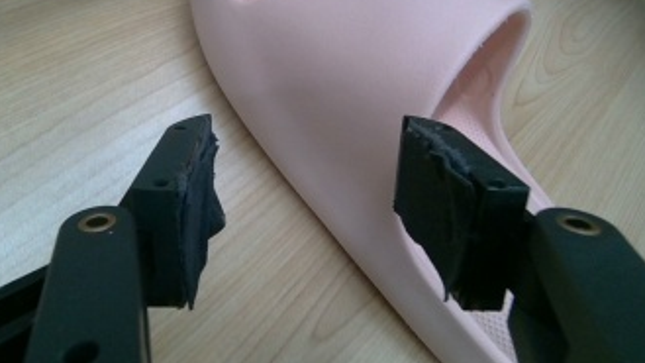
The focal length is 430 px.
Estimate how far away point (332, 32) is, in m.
0.152
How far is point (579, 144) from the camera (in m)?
0.257
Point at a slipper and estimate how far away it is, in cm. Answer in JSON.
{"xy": [357, 36], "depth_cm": 14.8}
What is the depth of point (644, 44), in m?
0.327
